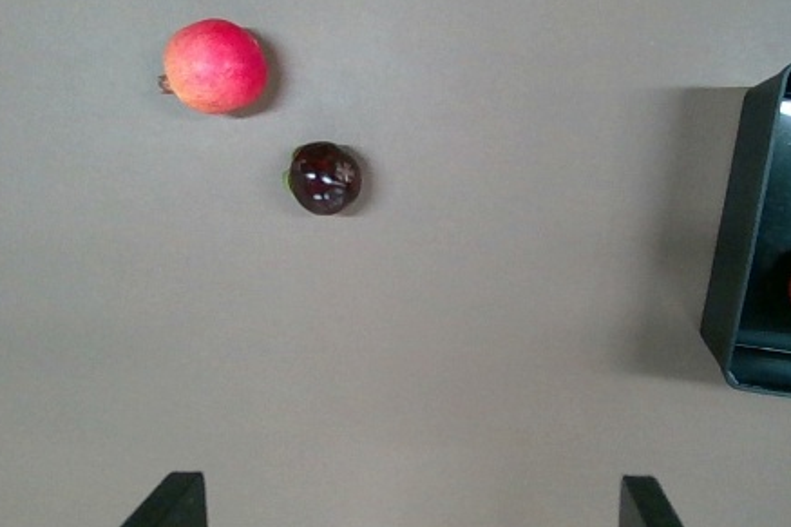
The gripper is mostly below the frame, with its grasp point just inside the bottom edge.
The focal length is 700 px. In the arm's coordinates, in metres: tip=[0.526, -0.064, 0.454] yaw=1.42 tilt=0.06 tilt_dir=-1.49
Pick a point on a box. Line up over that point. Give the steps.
Box: at (748, 229)
Going straight down, the gripper lands at: (478, 263)
Error right in the image ≈ 0.201 m
Error up in the image ≈ 0.035 m
Image right, in the arm's axes = (cos(yaw), sin(yaw)) = (cos(1.42), sin(1.42)) = (0.150, 0.989)
Image up, in the arm's axes = (-sin(yaw), cos(yaw)) = (-0.989, 0.150)
Move = error right × image right + error up × image up = 0.201 × (0.150, 0.989) + 0.035 × (-0.989, 0.150) = (-0.004, 0.204) m
Goal = tip + move = (0.526, -0.064) + (-0.004, 0.204) = (0.522, 0.140) m
Length of the move = √((-0.004)² + 0.204²) = 0.204 m
Lined up already (within 0.02 m)? 0.204 ≥ 0.02, so no
